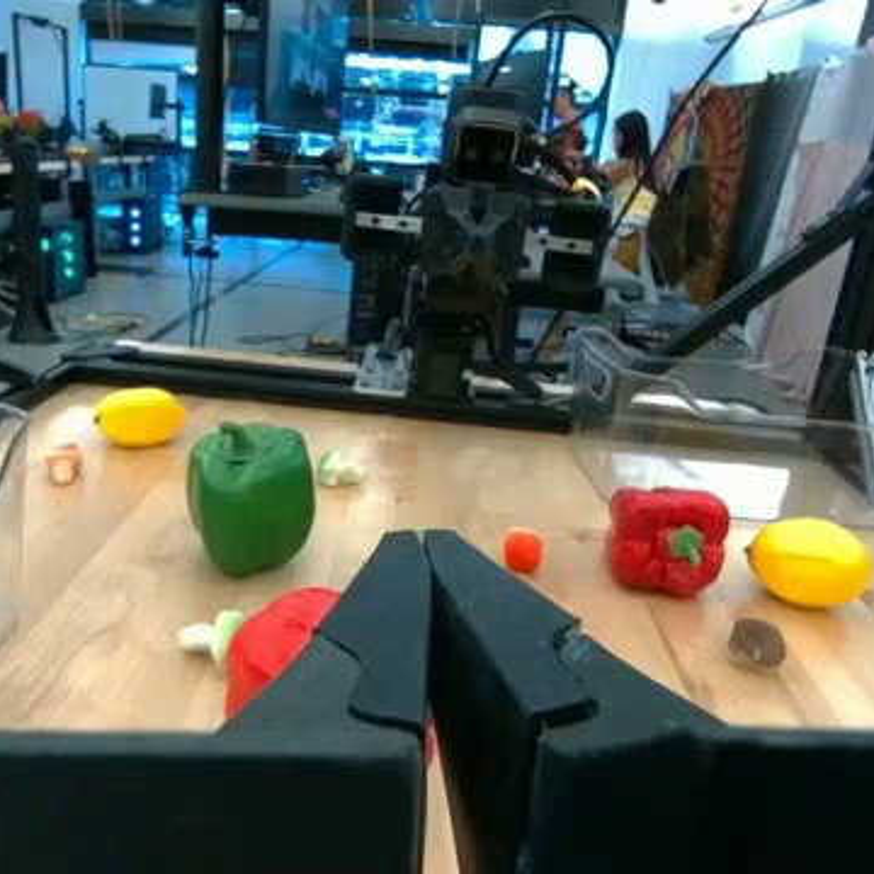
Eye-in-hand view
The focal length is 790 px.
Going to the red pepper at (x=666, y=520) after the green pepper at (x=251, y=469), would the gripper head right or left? right
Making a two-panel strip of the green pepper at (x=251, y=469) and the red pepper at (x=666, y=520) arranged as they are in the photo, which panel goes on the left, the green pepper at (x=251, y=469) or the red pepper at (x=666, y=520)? the green pepper
